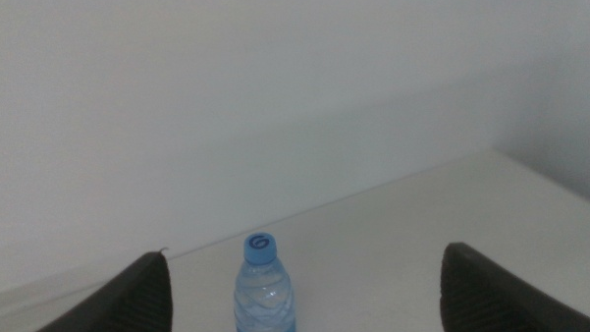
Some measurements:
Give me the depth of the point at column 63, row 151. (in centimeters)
51.3 centimeters
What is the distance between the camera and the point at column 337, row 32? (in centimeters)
59.4 centimeters
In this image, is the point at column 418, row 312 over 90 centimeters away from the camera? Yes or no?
no
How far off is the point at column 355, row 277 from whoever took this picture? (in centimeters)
61.3 centimeters
